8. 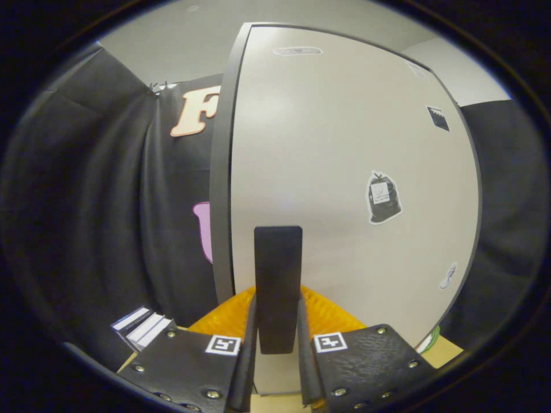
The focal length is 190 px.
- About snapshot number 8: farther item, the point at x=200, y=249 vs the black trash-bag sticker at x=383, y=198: point at x=200, y=249
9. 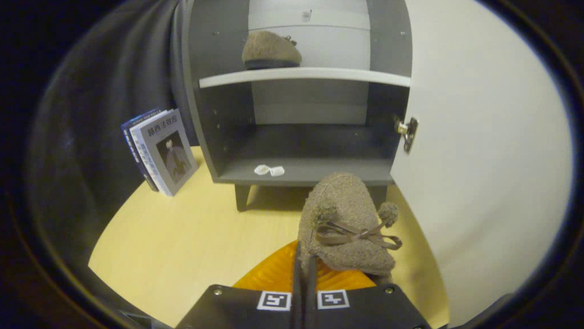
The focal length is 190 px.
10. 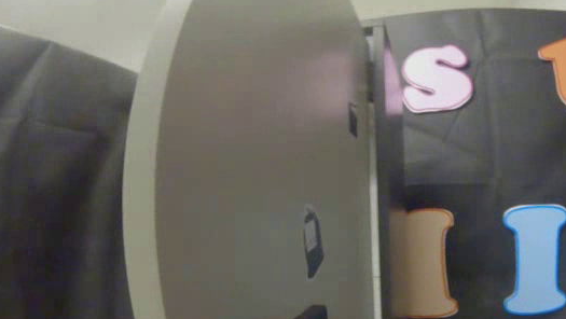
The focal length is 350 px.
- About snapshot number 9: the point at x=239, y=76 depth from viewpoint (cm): 23.3
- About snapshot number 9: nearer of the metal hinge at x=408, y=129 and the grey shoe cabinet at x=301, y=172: metal hinge
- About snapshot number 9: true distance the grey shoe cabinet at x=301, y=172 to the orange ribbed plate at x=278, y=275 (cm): 24.7
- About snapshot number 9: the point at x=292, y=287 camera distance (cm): 7.6
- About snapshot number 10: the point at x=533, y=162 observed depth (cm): 63.9
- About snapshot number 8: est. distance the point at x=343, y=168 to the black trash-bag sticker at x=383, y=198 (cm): 5.0
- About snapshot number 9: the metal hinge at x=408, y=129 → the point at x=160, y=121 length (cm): 56.1
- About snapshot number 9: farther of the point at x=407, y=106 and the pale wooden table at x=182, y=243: pale wooden table at x=182, y=243
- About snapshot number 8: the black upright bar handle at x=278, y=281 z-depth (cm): 11.7
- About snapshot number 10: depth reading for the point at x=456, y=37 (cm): 79.7
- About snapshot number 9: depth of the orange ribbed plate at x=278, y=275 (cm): 9.1
